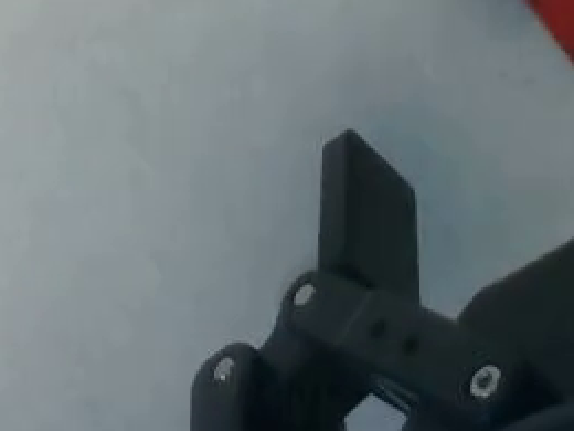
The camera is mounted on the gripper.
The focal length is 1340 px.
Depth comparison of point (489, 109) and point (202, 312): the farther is point (202, 312).
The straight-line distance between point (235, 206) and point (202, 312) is 3.9 cm.
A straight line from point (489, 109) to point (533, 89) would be 1.2 cm long.
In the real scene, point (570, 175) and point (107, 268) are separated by 12.7 cm, point to point.
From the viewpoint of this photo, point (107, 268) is 36.8 cm away.
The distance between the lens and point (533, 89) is 32.0 cm.
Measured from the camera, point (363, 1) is 31.0 cm away.
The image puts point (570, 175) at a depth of 33.4 cm.
